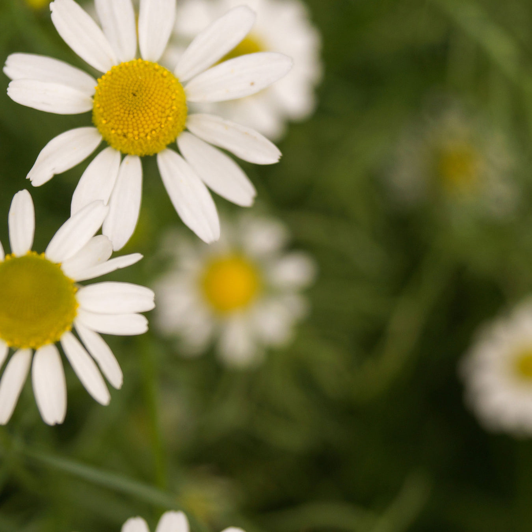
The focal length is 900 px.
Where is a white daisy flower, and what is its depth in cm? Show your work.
Location: (233, 290)
Edges: (158, 324), (310, 258)
Apparent size = √((310 - 158)² + (324 - 258)²) = 166 px
True size ≈ 2.7 cm
Distance = focal length · true size / apparent size = 900 · 2.7 / 166 = 14.6 cm
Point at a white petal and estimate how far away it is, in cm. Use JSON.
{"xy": [238, 77], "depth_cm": 7.9}
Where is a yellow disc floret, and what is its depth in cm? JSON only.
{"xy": [139, 108], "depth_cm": 7.8}
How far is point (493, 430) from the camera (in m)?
0.160
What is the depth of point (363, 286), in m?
0.159
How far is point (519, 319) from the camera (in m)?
0.157
